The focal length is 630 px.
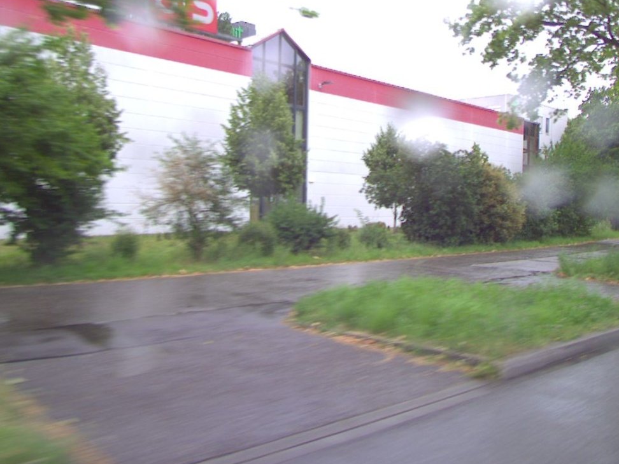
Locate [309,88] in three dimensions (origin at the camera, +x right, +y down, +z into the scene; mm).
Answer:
(17, -7645, 34747)

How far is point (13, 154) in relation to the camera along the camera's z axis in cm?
1021

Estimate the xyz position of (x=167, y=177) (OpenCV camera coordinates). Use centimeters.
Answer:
(-326, -121, 1461)

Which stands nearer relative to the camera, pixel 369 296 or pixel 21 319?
pixel 21 319

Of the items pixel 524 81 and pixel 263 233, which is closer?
pixel 263 233

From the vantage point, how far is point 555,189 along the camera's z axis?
27.8m

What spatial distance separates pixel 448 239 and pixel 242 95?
1082cm

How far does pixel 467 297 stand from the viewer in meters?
8.52

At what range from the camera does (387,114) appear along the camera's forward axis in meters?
39.9

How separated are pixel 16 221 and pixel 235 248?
16.7ft

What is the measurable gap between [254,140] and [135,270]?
1367 cm

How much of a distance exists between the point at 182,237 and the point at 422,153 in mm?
9086

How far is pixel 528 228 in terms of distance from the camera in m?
25.1

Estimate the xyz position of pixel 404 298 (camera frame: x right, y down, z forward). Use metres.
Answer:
(1.24, 0.83, 8.22)

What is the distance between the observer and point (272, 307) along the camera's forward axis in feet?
31.0

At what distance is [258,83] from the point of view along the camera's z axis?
25952 mm

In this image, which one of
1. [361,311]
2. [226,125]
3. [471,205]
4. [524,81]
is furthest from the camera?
[226,125]

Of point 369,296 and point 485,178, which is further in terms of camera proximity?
point 485,178

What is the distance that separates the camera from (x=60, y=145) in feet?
36.0

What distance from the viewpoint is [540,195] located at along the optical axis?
25657mm

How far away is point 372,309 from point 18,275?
6.50m

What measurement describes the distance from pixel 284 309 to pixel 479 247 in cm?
1289

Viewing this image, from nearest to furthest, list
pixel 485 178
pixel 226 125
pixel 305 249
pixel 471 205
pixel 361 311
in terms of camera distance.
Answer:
1. pixel 361 311
2. pixel 305 249
3. pixel 471 205
4. pixel 485 178
5. pixel 226 125
